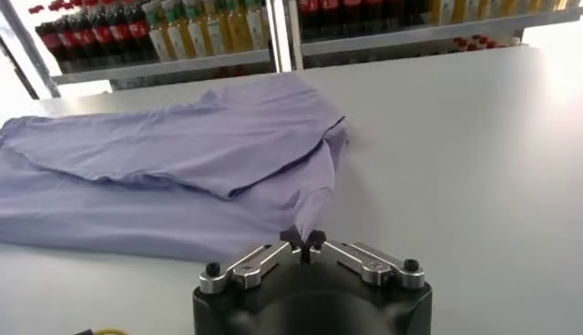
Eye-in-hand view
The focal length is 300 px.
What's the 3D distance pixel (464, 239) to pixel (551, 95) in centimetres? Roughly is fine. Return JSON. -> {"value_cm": 29}
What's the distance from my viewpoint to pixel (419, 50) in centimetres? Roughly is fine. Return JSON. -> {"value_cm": 121}
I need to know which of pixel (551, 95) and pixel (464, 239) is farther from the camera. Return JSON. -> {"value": "pixel (551, 95)"}
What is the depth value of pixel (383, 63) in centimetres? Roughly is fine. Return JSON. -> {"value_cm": 54}
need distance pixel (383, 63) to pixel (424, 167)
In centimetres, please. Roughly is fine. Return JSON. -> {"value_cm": 32}
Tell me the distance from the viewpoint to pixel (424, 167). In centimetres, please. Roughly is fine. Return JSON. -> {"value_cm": 28}
